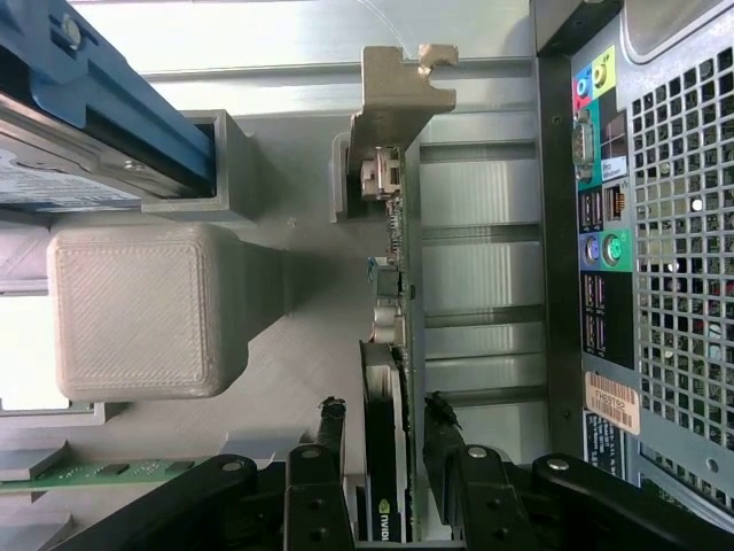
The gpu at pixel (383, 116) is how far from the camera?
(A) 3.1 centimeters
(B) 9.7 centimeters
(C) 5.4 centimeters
(B)
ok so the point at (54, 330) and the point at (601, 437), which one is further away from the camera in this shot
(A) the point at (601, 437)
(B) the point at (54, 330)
(A)
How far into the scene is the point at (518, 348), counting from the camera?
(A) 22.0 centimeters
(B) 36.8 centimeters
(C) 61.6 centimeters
(A)
